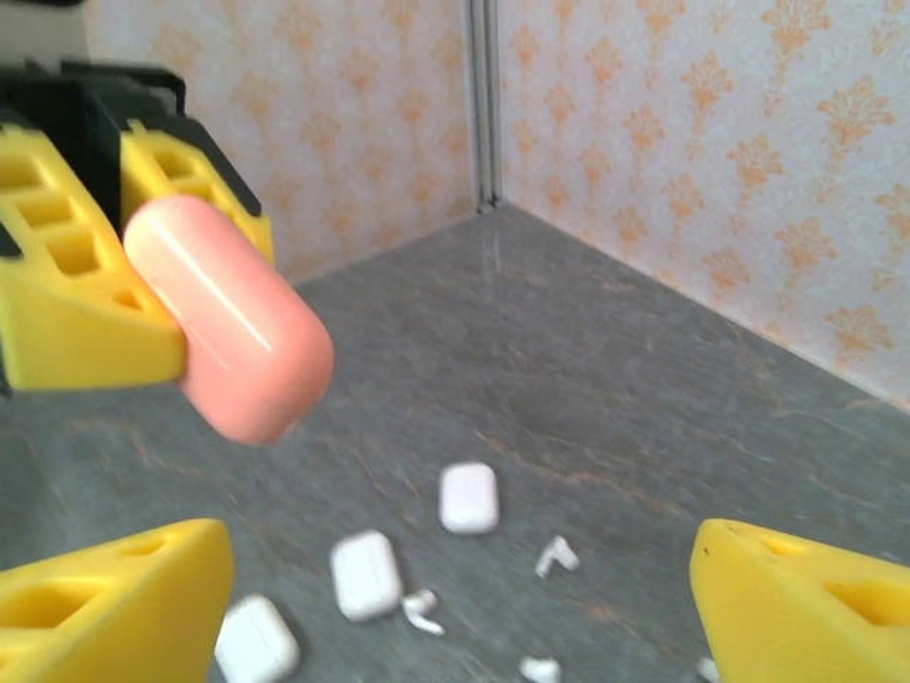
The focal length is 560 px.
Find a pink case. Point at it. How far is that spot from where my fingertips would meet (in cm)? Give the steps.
Where the fingertips would meet: at (462, 546), depth: about 9.3 cm
Pink case: at (260, 356), depth: about 12.1 cm
Forward = object depth - fingertip depth = 12.1 - 9.3 = 2.8 cm
Right of the fingertips: about -4.4 cm
Down from the fingertips: about -3.1 cm
Total distance = sqrt(forward^2 + right^2 + down^2) = sqrt(2.8^2 + (-4.4)^2 + (-3.1)^2) = 6.1 cm
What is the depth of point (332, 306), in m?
0.689
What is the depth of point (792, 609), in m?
0.067
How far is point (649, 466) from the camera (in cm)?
46.5
